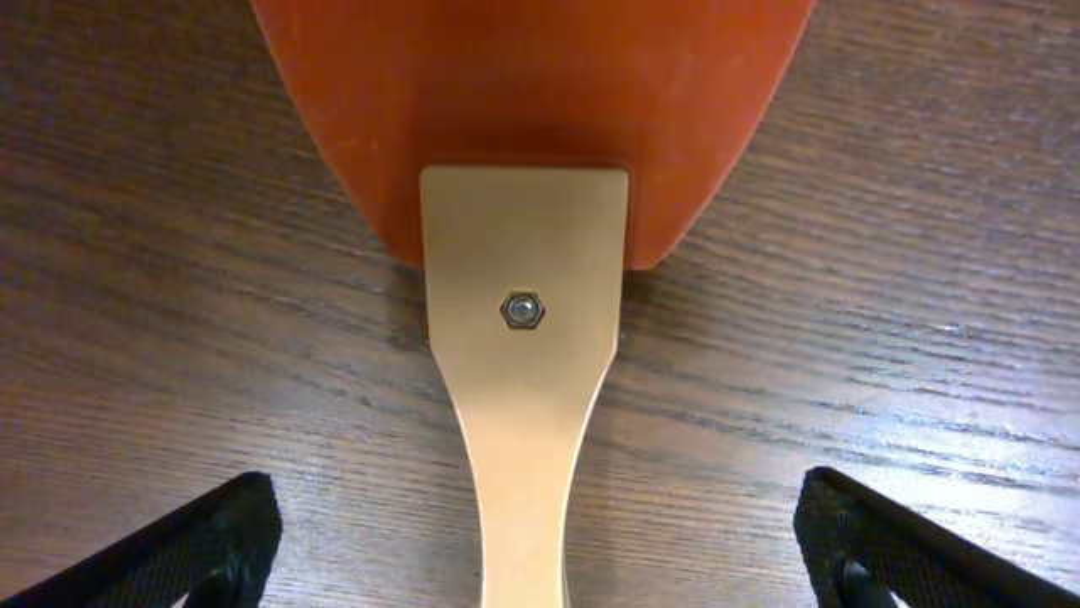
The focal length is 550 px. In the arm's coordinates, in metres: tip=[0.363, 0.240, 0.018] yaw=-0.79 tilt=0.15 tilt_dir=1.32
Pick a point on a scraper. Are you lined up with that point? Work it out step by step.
Scraper: at (525, 389)
Where the gripper would land: (541, 461)
Error right in the picture: about -0.003 m
Error up in the picture: about 0.016 m
Picture right, in the arm's axes = (cos(yaw), sin(yaw)) = (cos(-0.79), sin(-0.79)) = (0.704, -0.710)
Picture up, in the arm's axes = (-sin(yaw), cos(yaw)) = (0.710, 0.704)
Move = error right * picture right + error up * picture up = -0.003 * (0.704, -0.710) + 0.016 * (0.710, 0.704) = (0.009, 0.013) m
Goal = tip + move = (0.363, 0.240) + (0.009, 0.013) = (0.372, 0.253) m
Distance to move = sqrt(0.009^2 + 0.013^2) = 0.016 m
Lined up (within 0.02 m)? 0.016 < 0.02, so yes
